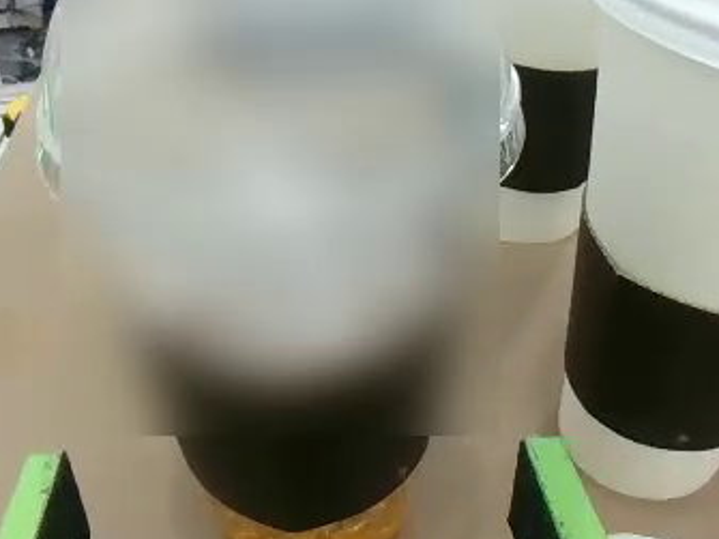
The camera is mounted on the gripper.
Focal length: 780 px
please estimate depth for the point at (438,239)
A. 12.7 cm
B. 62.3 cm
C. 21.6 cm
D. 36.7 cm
A.

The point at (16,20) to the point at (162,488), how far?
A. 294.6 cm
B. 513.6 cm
A.

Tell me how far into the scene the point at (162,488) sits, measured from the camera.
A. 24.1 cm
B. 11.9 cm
A.

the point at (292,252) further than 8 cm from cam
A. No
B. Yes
B.

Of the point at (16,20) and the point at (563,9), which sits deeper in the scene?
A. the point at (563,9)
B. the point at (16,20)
B.

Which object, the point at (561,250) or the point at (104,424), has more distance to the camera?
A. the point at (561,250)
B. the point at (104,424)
A.

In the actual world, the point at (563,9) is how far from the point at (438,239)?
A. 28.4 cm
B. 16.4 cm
B.

